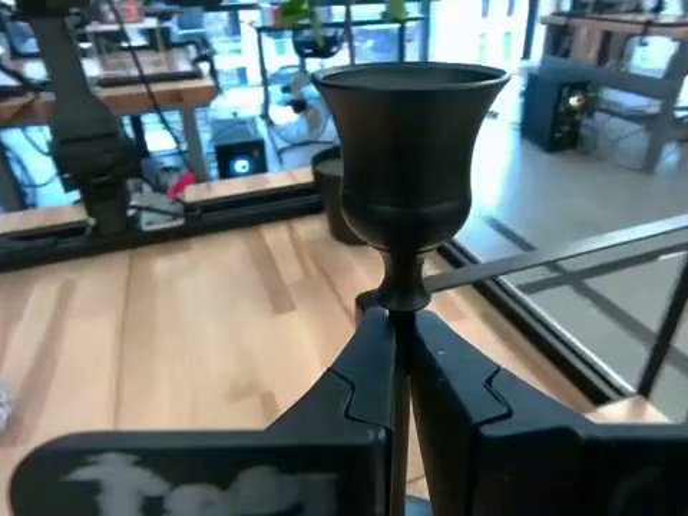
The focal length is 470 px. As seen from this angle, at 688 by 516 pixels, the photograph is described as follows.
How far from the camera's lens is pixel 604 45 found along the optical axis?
318.7 cm

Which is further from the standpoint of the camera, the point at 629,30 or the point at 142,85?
the point at 629,30

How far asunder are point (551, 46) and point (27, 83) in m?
3.472

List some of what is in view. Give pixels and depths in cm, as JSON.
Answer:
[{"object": "cup", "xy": [402, 293], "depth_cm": 9.9}]

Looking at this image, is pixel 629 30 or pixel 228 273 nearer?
pixel 228 273

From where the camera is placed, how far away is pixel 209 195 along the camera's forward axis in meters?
0.710

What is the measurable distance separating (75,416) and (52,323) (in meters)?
0.142

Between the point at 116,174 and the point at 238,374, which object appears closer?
the point at 238,374

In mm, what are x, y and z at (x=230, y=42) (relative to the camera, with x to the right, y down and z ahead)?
(-865, -1647, 3586)

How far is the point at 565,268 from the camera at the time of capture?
1.997m

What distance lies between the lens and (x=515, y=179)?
2877 millimetres

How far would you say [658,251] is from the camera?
208.6cm

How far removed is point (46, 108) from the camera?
1.373m

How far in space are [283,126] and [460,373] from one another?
3436 millimetres

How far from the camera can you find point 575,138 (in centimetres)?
330.1

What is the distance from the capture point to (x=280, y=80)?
3598mm

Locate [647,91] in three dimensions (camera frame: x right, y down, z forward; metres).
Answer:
(1.969, -1.083, 2.914)

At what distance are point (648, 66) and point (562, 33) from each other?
0.689m
